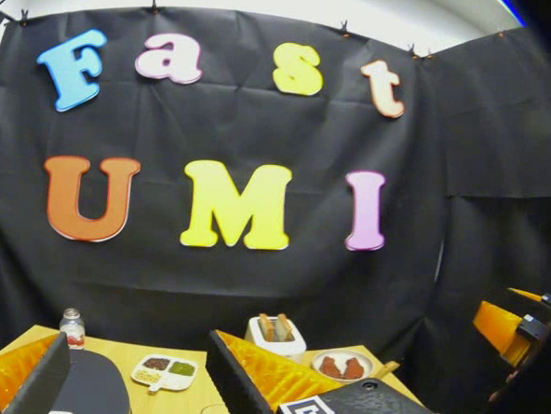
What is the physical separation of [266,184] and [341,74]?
0.561 m

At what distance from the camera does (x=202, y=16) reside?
2.841 feet

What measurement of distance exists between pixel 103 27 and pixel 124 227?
33.09 inches

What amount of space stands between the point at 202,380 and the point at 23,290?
700 millimetres

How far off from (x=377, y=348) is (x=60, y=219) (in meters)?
1.241

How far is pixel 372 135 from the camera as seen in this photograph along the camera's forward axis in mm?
1006

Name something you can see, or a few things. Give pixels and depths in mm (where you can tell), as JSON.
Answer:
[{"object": "divided dish", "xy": [165, 372], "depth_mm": 598}, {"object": "plate", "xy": [342, 365], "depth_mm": 755}, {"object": "white toaster", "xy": [276, 334], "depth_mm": 662}, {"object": "small bottle", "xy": [72, 328]}]

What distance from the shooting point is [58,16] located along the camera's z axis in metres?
0.712

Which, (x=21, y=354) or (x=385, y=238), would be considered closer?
(x=21, y=354)

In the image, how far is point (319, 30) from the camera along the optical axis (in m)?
0.986

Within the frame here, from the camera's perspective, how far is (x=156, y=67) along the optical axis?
831 millimetres

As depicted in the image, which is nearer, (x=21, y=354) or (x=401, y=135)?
(x=21, y=354)

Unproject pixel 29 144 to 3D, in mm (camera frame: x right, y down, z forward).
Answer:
(-772, -250, 697)

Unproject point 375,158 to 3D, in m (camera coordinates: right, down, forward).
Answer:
(0.363, -0.180, 0.995)

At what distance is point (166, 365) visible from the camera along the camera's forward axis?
630 millimetres

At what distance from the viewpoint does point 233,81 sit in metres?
0.911

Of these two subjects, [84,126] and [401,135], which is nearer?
[84,126]

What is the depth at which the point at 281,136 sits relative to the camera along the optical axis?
3.120 feet
